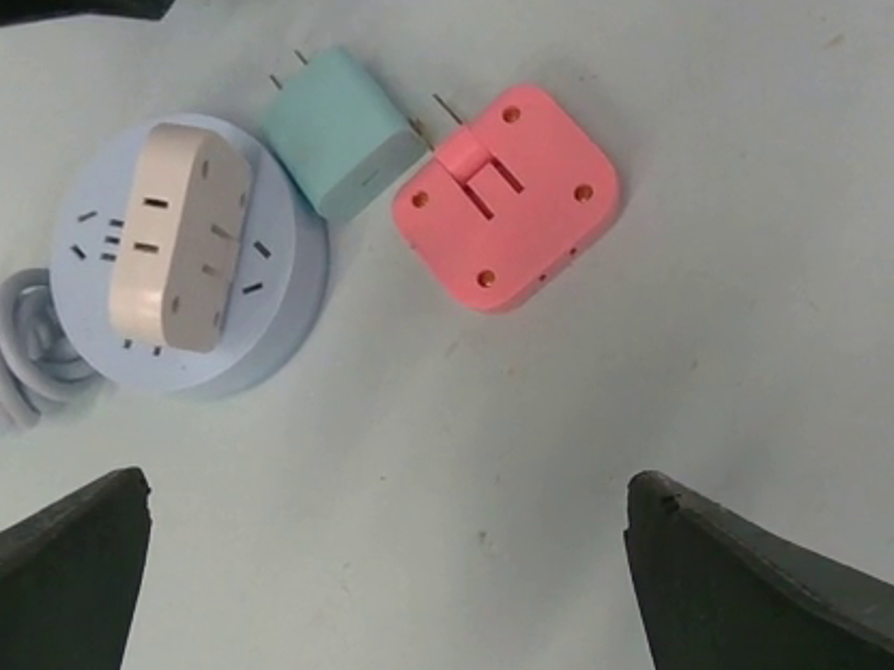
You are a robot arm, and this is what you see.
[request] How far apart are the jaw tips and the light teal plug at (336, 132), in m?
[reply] 0.164 m
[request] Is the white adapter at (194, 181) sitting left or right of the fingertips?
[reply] Left
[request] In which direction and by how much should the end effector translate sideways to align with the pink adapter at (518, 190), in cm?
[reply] Right 4.2 cm
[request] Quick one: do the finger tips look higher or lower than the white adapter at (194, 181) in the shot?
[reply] Lower
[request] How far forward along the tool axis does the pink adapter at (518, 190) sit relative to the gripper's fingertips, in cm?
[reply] 13.7 cm
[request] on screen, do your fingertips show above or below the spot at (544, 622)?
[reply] Above
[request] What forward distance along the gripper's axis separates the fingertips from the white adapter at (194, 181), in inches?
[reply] 4.4 in
